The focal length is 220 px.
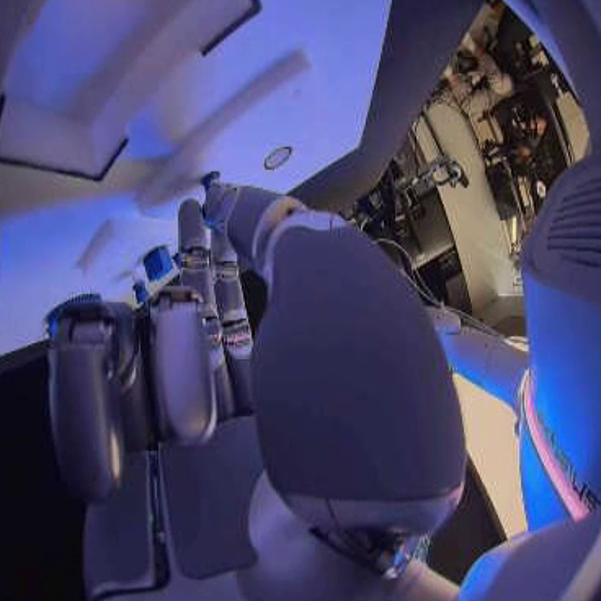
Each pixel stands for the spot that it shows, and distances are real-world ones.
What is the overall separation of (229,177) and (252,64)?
0.232 ft

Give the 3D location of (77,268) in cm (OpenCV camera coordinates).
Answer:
(-15.7, -1.6, 10.3)

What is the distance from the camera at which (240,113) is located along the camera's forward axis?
8.5 cm

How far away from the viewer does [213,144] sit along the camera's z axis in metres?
0.093

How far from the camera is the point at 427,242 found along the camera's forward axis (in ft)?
4.546

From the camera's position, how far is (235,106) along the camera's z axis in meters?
0.082

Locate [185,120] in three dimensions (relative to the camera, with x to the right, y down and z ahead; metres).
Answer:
(-0.048, -0.062, 0.072)

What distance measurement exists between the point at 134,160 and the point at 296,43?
0.084m

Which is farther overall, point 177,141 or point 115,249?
point 115,249

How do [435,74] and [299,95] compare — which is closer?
[299,95]

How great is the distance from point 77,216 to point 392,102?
0.817ft

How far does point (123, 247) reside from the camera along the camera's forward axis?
0.409ft

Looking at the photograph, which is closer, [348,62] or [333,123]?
[348,62]

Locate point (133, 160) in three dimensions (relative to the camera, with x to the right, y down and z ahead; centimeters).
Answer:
(-7.4, -5.0, 7.2)

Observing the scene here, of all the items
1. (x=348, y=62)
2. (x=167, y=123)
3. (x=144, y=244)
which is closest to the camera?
(x=167, y=123)

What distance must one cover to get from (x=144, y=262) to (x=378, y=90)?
0.724 ft

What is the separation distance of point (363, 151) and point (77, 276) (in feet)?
1.045

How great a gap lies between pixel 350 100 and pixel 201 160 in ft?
0.359

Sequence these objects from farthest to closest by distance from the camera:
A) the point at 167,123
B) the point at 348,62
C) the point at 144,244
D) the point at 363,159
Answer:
the point at 363,159 → the point at 144,244 → the point at 348,62 → the point at 167,123

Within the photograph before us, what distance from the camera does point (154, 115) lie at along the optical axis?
0.059m

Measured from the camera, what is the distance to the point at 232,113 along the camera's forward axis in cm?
8.4

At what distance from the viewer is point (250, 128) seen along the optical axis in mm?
99

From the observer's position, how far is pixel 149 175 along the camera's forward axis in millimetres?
86
